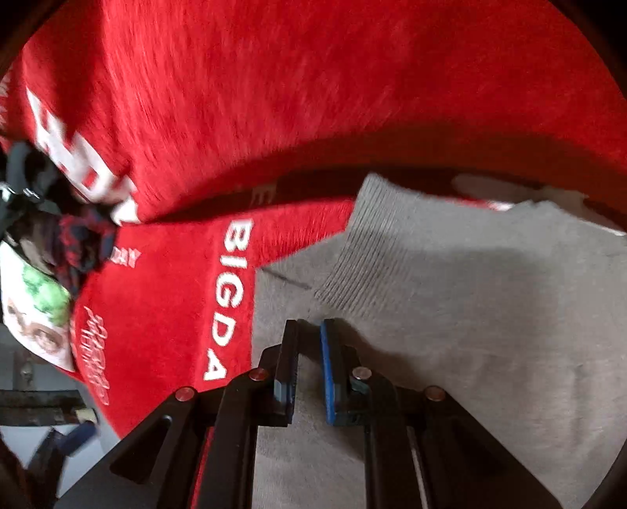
camera to the spot at column 383, row 344 distance pls
Options: 18.8 cm | 12.1 cm
Answer: 12.1 cm
camera to the spot at column 451, row 340 distance pls
Options: 22.5 cm | 11.1 cm | 5.4 cm | 45.8 cm
Answer: 11.1 cm
camera to the spot at column 425, row 383 distance pls
Options: 19.2 cm | 10.3 cm
Answer: 10.3 cm
